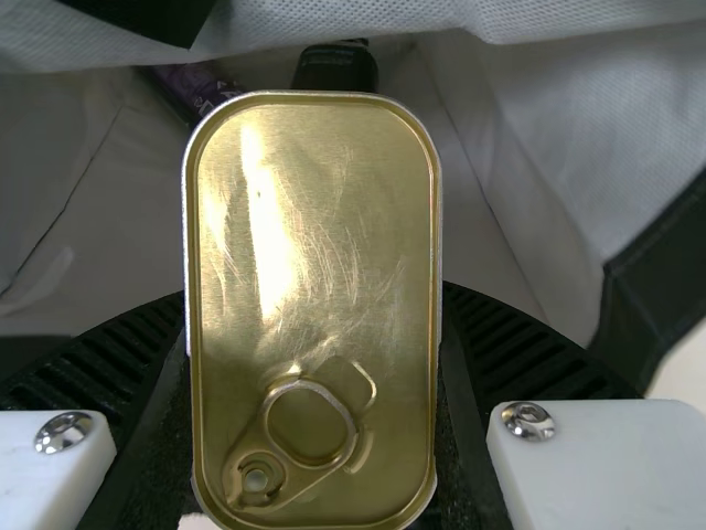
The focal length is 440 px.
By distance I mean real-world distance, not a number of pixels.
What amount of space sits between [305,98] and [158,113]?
320 mm

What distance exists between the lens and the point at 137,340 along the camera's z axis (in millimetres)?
88

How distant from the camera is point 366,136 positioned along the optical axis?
8.7cm

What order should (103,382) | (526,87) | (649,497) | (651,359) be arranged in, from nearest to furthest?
(649,497), (103,382), (651,359), (526,87)

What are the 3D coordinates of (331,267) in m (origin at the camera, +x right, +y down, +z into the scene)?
(-0.005, 0.001, 0.088)

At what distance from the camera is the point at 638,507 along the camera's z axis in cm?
5.2

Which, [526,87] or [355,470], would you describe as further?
[526,87]

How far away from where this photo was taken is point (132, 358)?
8.3 centimetres

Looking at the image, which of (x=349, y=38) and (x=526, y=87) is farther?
(x=526, y=87)

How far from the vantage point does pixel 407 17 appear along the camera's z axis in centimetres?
11.1

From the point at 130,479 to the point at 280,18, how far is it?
0.111 meters

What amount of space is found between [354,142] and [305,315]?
3.6 centimetres

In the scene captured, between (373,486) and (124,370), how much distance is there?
5.5 centimetres

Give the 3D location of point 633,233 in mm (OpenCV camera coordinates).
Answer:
(75, -8, 116)

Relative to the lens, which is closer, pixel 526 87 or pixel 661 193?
pixel 661 193

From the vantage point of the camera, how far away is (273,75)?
35.5cm

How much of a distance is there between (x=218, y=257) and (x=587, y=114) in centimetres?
12.4

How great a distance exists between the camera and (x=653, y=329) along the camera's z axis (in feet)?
0.342

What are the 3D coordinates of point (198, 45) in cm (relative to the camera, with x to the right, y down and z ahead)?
(-4.3, -6.1, 11.9)

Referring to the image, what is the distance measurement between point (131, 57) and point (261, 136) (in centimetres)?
5.5

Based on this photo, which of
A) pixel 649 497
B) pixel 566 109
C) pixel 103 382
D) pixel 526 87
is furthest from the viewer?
pixel 526 87

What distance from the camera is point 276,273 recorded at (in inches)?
3.46

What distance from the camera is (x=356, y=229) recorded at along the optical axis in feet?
0.290
